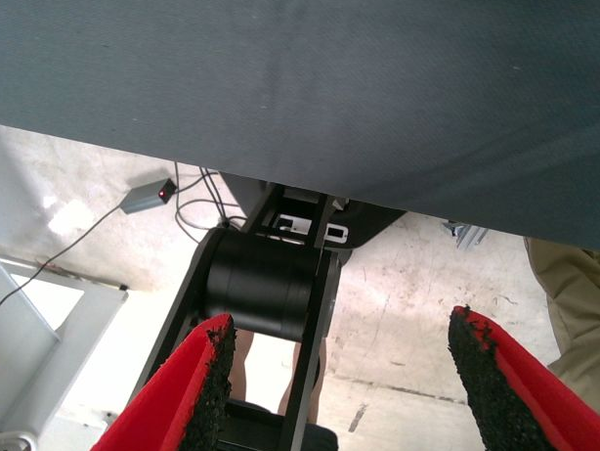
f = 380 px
**Question:** Between point <595, 203> and point <146, 408>, which is further from where the shot was taken?
**Answer:** Point <595, 203> is the farther one.

**Question:** Please report the distance between the lens and point <178, 206>. A rough figure will do.
**Answer:** 152 centimetres.

**Question:** Can you tell how far point <593, 280> is from the camera? A rough figure will do.
**Answer:** The depth is 90 centimetres.

**Question:** Tell me how far into the scene point <64, 95> sits, measured from the camera. A rough figure will do.
**Answer:** Point <64, 95> sits about 15 centimetres away.

**Question:** Distance between point <147, 142> and point <146, 408> please
A rough figure will do.
**Answer:** Somewhere around 12 centimetres.

**Question:** Distance of point <147, 142> from the lens? A rough figure will do.
**Answer:** About 16 centimetres from the camera.

